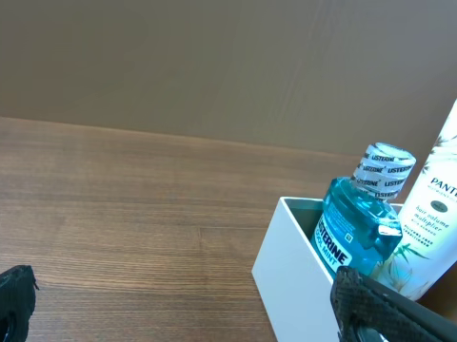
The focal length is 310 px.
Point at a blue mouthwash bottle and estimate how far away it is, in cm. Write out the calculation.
Pixel: (357, 237)
Edges: (324, 199), (399, 222)
Apparent size = √((399 − 324)² + (222 − 199)²) = 78 px
Actual size ≈ 5.8 cm
Depth = focal length × actual size / apparent size = 310 × 5.8 / 78 = 23.1 cm
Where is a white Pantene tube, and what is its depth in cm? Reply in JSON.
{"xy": [444, 215], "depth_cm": 25.4}
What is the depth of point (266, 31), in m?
0.531
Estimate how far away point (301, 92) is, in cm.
59.4
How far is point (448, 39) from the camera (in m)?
0.559
